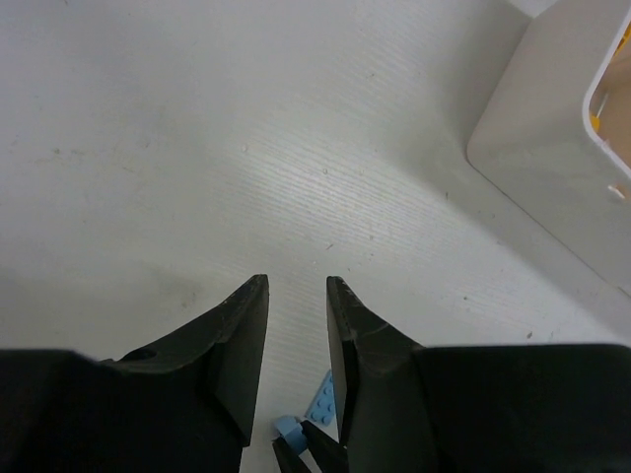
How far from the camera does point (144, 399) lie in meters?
0.048

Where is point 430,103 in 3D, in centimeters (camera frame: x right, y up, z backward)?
(7.4, 9.1, -25.3)

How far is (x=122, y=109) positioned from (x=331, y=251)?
0.441 feet

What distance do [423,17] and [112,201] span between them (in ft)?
0.723

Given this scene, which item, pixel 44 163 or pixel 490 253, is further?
pixel 490 253

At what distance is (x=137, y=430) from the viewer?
0.047 m

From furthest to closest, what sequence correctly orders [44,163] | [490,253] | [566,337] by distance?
[566,337]
[490,253]
[44,163]

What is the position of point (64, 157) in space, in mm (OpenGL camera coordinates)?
(-121, 41, -183)

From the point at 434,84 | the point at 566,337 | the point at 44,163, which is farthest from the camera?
the point at 566,337

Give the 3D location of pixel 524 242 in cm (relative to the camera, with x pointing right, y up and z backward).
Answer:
(15.4, -0.1, -28.7)

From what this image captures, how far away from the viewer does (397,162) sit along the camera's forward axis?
0.246 metres

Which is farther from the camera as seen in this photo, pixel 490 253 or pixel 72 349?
pixel 490 253

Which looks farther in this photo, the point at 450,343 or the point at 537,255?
the point at 537,255

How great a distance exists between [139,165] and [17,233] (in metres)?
0.063

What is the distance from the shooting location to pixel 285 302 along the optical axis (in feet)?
0.734

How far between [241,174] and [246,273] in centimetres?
5.5

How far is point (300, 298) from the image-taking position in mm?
227

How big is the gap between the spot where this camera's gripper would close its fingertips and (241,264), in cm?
7.4

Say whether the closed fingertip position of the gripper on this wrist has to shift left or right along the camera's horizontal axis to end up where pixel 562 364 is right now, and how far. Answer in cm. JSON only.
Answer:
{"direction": "right", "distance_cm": 2.7}

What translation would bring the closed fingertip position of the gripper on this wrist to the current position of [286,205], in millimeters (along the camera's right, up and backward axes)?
(-12, 37, -72)

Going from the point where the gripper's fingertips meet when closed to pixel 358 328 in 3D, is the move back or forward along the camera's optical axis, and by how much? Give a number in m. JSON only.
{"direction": "back", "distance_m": 0.059}

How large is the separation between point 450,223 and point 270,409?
166 mm

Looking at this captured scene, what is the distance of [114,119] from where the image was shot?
0.190 meters

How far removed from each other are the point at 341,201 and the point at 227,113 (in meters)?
0.082

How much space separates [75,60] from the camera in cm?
18.3

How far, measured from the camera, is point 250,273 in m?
0.216

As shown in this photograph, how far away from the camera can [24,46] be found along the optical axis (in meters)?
0.176
